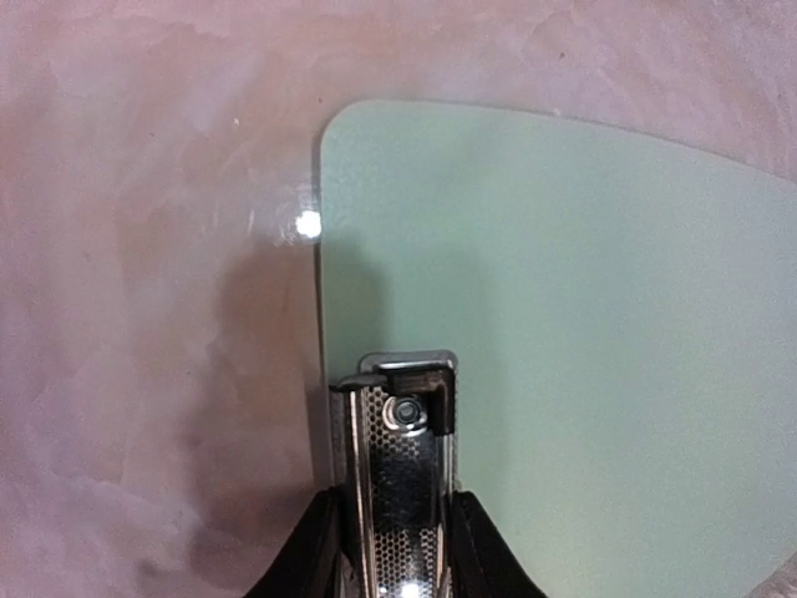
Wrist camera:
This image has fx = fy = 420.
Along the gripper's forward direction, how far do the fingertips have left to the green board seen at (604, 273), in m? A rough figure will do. That'd be 0.04m.
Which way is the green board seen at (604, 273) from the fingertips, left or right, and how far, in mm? It's 58mm right.
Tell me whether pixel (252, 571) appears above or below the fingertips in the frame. Pixel (252, 571) appears below the fingertips in the frame.
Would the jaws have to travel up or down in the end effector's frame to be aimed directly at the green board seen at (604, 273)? It's up in the gripper's frame.
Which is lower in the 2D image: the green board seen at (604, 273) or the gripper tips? In the 2D image, the gripper tips appear lower than the green board seen at (604, 273).
